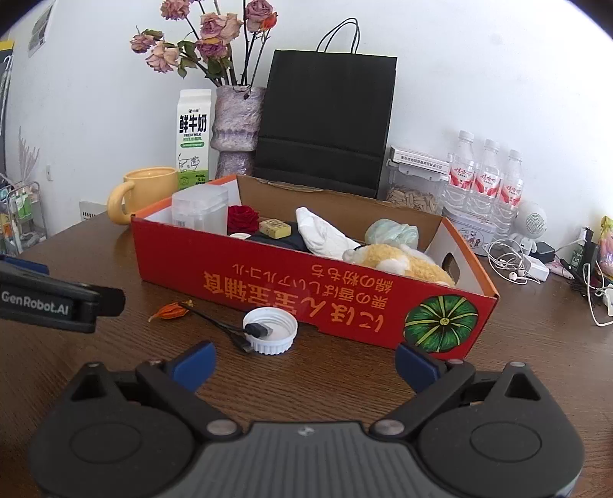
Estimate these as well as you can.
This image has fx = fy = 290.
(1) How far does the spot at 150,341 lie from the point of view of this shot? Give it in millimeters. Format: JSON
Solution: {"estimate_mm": 197}
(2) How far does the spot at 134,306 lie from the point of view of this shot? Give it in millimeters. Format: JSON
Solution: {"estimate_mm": 228}
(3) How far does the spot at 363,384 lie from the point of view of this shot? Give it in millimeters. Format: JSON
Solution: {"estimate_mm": 193}
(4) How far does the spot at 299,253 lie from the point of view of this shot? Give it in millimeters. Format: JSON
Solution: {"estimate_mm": 202}
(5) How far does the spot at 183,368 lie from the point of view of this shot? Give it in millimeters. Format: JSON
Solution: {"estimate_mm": 93}
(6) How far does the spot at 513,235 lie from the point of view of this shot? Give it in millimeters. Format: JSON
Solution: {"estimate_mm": 515}
